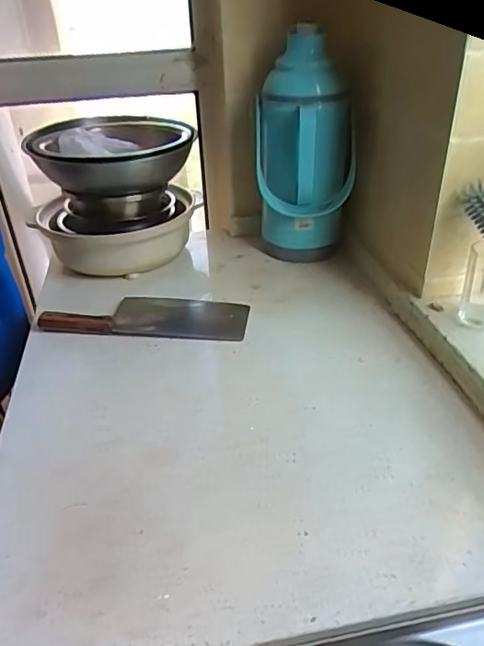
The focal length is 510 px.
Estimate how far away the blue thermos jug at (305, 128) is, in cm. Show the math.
Opposite edges: (305, 23), (305, 261)
Actual span ≈ 42.6 cm
Span in pixels = 261 − 23 = 238 px
Distance = focal length × actual span ÷ span in pixels = 510 × 42.6 ÷ 238 = 91.3 cm
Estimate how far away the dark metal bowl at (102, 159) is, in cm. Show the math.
Opposite edges: (21, 147), (192, 147)
Actual span ≈ 31.8 cm
Span in pixels = 192 − 21 = 171 px
Distance = focal length × actual span ÷ span in pixels = 510 × 31.8 ÷ 171 = 94.8 cm
